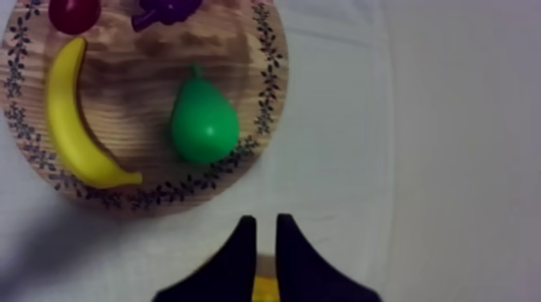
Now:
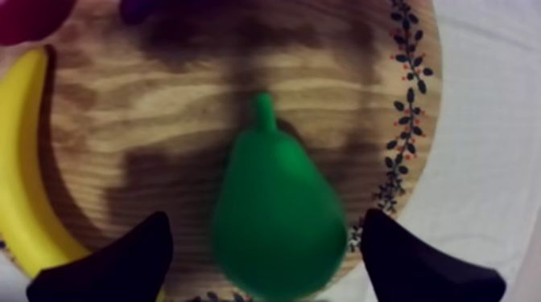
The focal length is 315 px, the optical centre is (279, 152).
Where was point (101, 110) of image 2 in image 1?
[110, 73]
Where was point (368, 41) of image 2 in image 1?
[245, 42]
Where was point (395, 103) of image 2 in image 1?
[261, 72]
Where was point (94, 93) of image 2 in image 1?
[107, 64]
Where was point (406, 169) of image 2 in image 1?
[272, 108]
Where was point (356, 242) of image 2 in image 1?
[248, 149]
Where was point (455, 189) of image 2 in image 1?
[310, 127]
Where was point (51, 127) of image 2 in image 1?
[80, 82]
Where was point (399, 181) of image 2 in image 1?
[269, 114]
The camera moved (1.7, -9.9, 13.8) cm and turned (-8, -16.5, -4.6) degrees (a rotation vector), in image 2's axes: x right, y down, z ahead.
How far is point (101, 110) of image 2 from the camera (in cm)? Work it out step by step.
Match in image 1: (110, 73)
Lens distortion: too large to triangulate
Depth by eye ≈ 13.7 cm
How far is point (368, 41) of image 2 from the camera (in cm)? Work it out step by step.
Match in image 1: (245, 42)
Lens distortion: too large to triangulate
Depth by eye ≈ 15.4 cm
